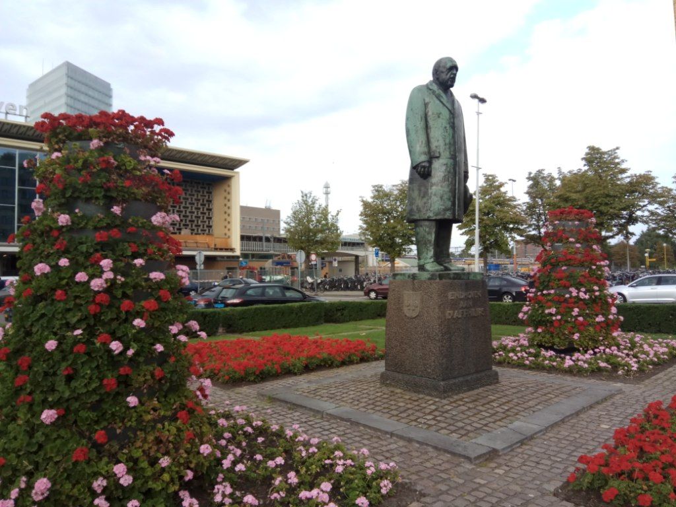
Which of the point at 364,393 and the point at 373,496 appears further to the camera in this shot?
the point at 364,393

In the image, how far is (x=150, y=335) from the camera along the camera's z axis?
125 inches

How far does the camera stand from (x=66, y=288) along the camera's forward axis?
118 inches

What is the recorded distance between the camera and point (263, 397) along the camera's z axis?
6.43 metres

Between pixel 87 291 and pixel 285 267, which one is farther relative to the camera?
pixel 285 267

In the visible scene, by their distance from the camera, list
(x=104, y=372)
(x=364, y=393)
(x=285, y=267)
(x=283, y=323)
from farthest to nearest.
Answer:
(x=285, y=267)
(x=283, y=323)
(x=364, y=393)
(x=104, y=372)

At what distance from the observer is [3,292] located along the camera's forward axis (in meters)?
19.8

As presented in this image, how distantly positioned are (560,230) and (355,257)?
54.6 metres

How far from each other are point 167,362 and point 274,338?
7.06 meters

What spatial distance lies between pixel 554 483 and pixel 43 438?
3.56 m

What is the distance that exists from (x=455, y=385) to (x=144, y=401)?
3845 mm

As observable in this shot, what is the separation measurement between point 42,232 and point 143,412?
1.34 meters

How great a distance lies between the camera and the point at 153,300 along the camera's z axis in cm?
314

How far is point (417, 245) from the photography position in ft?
21.9

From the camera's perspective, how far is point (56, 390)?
9.25 ft

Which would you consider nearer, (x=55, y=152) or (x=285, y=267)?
(x=55, y=152)

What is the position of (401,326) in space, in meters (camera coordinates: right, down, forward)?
(0.81, 0.94, 6.23)

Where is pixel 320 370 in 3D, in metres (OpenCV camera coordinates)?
(-0.31, 2.04, 8.47)

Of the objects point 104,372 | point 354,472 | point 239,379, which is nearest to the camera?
point 104,372

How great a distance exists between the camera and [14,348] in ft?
9.59

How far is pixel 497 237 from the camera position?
32.4m

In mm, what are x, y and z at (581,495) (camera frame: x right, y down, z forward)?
(1730, 1720, 3436)

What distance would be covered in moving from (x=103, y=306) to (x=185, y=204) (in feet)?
169
